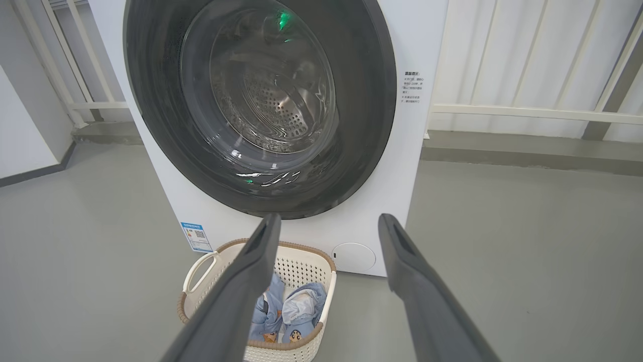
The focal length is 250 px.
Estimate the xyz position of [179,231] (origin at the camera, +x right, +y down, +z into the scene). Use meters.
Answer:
(-0.466, 0.170, 0.827)

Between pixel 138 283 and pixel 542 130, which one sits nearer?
pixel 138 283

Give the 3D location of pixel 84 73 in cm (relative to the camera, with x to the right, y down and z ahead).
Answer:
(-141.9, -64.7, 144.3)

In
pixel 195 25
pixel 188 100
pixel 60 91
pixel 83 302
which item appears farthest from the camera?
pixel 60 91

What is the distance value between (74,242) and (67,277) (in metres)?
0.18

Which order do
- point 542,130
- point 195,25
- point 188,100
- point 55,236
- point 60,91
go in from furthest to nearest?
1. point 60,91
2. point 542,130
3. point 55,236
4. point 188,100
5. point 195,25

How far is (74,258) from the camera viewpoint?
2.422 ft

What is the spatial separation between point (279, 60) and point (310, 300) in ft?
1.53

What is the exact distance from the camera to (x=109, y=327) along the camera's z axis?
551mm

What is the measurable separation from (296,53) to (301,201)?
262 mm

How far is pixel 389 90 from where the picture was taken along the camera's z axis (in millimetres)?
343

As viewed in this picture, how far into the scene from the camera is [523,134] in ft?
4.22

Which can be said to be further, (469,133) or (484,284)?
(469,133)

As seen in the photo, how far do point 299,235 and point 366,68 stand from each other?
40.0 centimetres

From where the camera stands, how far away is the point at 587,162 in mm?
1061

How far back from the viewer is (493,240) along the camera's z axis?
0.74 meters

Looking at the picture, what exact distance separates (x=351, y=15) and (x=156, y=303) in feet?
2.42

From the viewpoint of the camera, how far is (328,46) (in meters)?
0.35

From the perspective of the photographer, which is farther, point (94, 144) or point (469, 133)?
point (94, 144)

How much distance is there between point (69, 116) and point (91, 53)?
424 mm

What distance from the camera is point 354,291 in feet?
2.00

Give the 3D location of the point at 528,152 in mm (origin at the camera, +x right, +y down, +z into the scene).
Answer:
(959, -128, 1112)

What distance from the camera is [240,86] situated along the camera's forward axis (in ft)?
1.59
